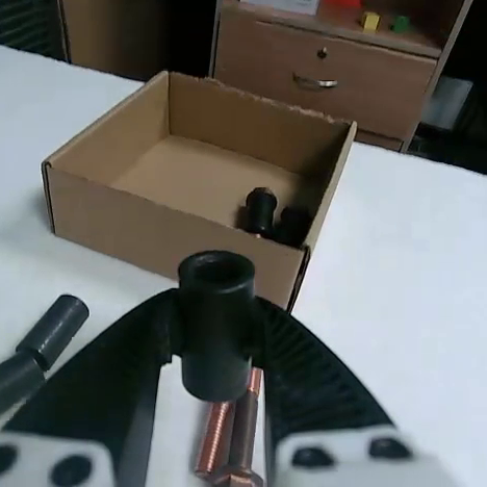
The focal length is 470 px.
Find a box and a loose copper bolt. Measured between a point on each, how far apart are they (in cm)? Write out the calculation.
Box: at (202, 175), depth ≈ 35.7 cm
Loose copper bolt: at (227, 436), depth ≈ 20.1 cm
Gap in the image plane ≈ 13.4 cm
Depth gap = 35.7 − 20.1 = 15.6 cm
Distance = √(gap in the image plane² + depth gap²) = √(13.4² + 15.6²) = 20.6 cm
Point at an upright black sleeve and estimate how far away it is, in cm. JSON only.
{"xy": [216, 301], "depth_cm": 11.6}
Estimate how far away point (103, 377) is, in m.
0.10
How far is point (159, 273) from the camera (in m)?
0.28
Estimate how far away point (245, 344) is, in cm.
12.6
